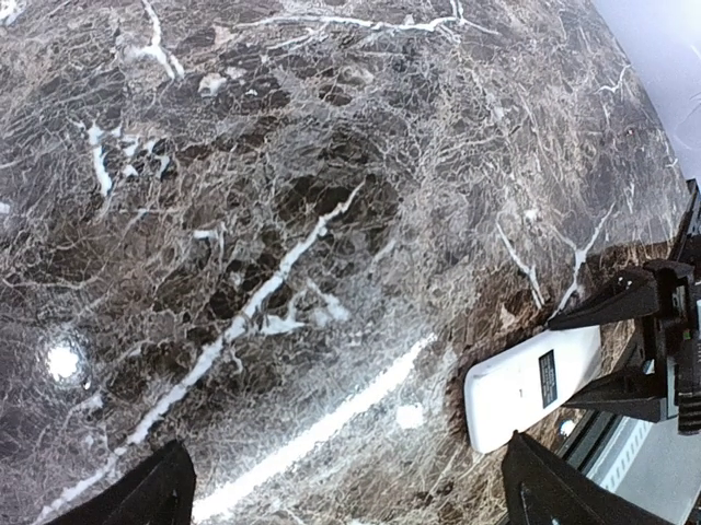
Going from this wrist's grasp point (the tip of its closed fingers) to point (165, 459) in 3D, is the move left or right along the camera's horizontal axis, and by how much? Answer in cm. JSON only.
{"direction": "left", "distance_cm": 4.6}

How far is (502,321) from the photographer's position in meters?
0.223

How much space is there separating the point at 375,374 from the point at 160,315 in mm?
109

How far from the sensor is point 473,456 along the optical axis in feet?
0.667

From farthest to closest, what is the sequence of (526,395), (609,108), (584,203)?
(609,108), (584,203), (526,395)

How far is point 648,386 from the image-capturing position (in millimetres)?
189

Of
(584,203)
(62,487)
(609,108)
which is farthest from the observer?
(609,108)

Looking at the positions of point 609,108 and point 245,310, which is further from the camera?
point 609,108

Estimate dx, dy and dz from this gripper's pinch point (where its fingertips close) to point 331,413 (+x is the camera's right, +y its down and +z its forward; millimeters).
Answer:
(-7, 20, 84)

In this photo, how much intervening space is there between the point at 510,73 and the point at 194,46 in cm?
24.5

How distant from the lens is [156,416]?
147 mm

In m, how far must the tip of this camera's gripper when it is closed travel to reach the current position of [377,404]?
0.096

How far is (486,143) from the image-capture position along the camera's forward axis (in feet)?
0.787

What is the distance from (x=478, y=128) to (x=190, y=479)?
0.256 metres

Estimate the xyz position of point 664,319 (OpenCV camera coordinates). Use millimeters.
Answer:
(200, 35, 172)

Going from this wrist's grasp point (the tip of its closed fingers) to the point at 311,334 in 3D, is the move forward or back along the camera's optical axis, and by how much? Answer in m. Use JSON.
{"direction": "forward", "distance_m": 0.086}

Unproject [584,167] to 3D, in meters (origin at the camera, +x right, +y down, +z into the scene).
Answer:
(0.222, -0.088, 0.286)

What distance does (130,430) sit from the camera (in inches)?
5.56

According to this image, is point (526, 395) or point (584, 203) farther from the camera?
point (584, 203)

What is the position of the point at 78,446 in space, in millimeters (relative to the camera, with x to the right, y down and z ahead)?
(-122, 85, 130)

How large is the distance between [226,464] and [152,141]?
15.9 cm

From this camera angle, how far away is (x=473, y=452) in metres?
0.204

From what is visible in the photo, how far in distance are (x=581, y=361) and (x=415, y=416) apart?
0.433 feet

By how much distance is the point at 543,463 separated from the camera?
0.071 metres

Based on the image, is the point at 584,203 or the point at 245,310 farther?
the point at 584,203

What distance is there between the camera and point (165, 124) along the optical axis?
165mm

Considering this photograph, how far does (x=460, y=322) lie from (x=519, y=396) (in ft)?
0.195
